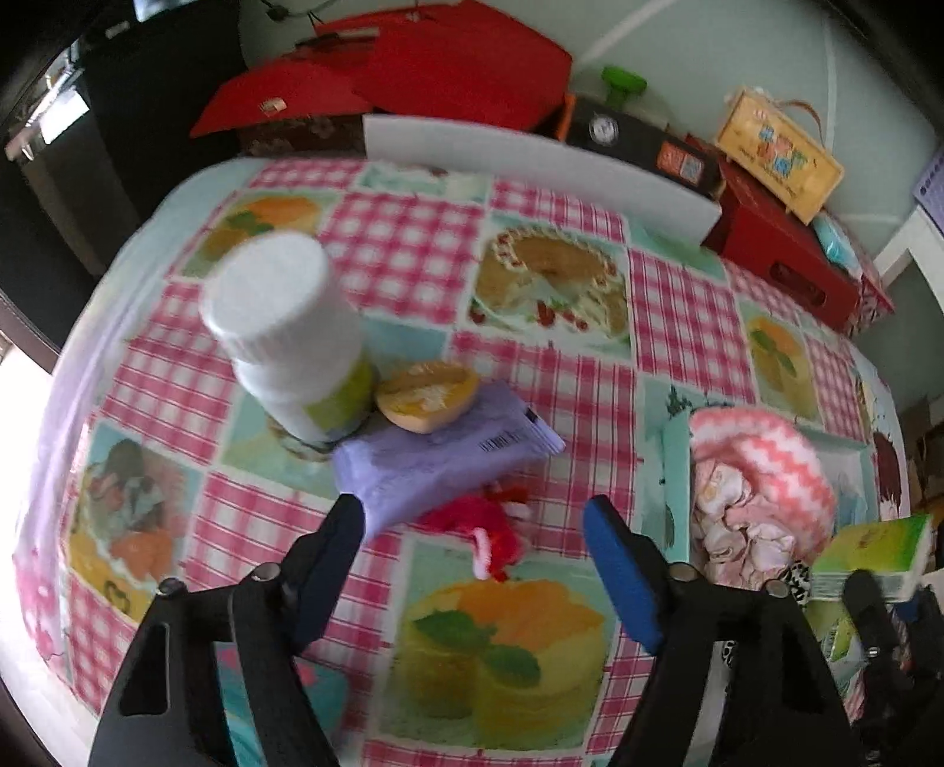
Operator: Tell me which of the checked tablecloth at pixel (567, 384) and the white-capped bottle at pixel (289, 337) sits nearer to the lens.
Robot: the white-capped bottle
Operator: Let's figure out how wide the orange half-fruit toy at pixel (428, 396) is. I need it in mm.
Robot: 51 mm
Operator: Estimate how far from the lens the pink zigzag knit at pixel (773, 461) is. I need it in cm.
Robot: 15.0 cm
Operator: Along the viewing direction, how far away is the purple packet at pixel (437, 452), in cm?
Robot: 16.2 cm
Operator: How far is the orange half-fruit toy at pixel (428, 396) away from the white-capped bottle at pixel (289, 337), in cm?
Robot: 8.0 cm
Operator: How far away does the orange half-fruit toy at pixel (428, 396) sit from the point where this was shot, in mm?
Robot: 174 mm
